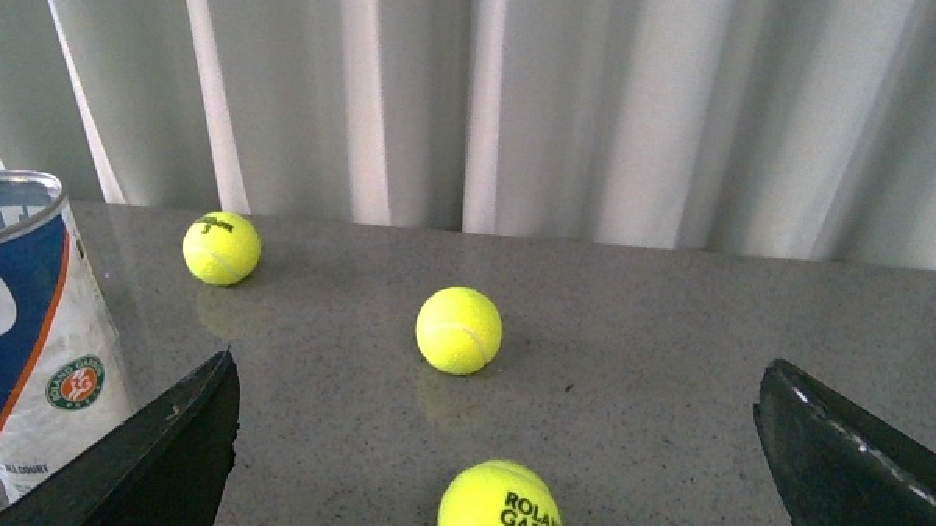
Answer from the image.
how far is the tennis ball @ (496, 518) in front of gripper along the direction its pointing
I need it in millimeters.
roughly 120 mm

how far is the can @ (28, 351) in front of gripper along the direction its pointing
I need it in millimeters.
roughly 130 mm

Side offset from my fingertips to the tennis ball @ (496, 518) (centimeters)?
2.1 cm right

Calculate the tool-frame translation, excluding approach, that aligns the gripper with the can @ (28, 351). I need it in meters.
0.186 m left / 0.109 m down

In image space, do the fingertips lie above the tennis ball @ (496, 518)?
yes

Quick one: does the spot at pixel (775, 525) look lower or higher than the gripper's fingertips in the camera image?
lower

